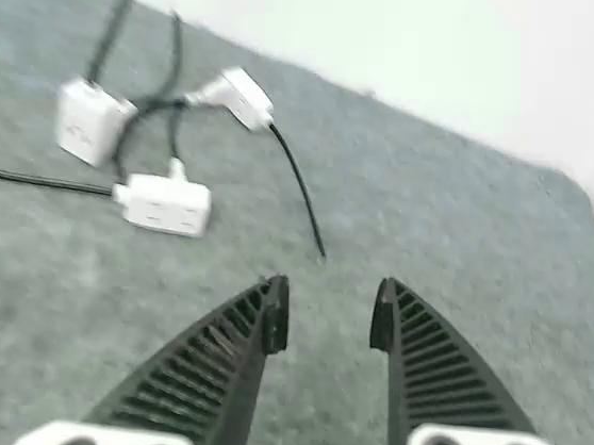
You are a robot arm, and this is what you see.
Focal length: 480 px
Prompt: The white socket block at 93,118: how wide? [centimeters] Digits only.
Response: 4.2

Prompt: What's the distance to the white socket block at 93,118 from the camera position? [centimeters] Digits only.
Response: 29.7

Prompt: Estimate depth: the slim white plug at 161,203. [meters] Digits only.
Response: 0.301

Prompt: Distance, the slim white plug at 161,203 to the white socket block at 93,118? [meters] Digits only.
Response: 0.066

